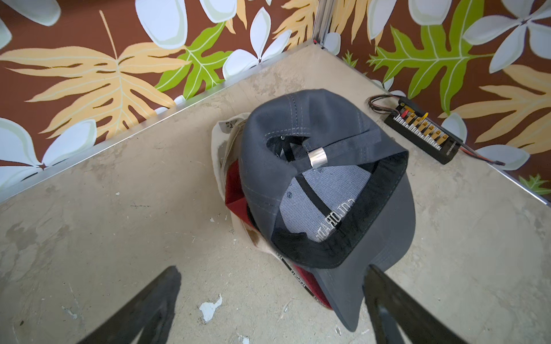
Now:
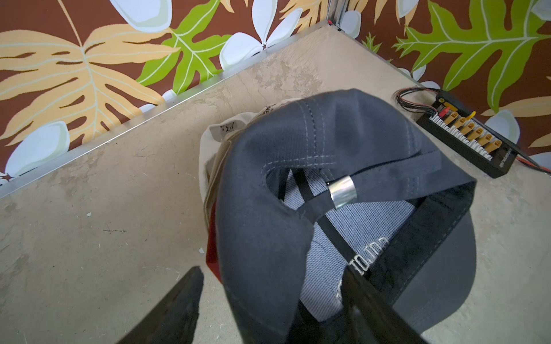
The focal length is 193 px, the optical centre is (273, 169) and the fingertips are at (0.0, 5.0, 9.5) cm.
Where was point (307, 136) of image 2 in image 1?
[292, 115]
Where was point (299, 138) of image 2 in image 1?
[287, 116]
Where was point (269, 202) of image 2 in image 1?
[269, 152]
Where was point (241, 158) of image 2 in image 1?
[253, 124]
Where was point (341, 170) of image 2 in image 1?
[316, 143]
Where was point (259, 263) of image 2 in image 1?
[266, 173]
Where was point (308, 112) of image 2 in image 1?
[292, 100]
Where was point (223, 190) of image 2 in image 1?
[243, 141]
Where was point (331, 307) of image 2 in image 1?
[312, 239]
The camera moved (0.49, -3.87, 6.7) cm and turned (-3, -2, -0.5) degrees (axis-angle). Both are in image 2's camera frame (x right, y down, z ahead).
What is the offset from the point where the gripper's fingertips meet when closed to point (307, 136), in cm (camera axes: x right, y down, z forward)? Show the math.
Match in image 1: (292, 115)
Lens distortion: small, but non-square pixels can throw off triangulation
Depth ≈ 10.8 cm
Right of the camera = (x − centre x) × depth ÷ focal length = (307 − 273) × 10.8 ÷ 193 = 1.9 cm
Down from the camera = (y − centre y) × depth ÷ focal length = (136 − 169) × 10.8 ÷ 193 = -1.8 cm
Offset = (right, down, depth) − fingertips = (1.9, -1.8, 10.8) − (0.0, 5.0, 9.5) = (1.9, -6.8, 1.3) cm
If I closed now, would that point be between the fingertips? no
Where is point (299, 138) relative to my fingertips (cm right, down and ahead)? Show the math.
Match in image 1: (287, 116)
Lens distortion: small, but non-square pixels can throw off triangulation
Depth ≈ 10.8 cm
Right of the camera = (x − centre x) × depth ÷ focal length = (299 − 273) × 10.8 ÷ 193 = 1.5 cm
Down from the camera = (y − centre y) × depth ÷ focal length = (138 − 169) × 10.8 ÷ 193 = -1.7 cm
Offset = (right, down, depth) − fingertips = (1.5, -1.7, 10.8) − (0.0, 5.0, 9.5) = (1.5, -6.7, 1.3) cm
If I closed now, would that point be between the fingertips? no
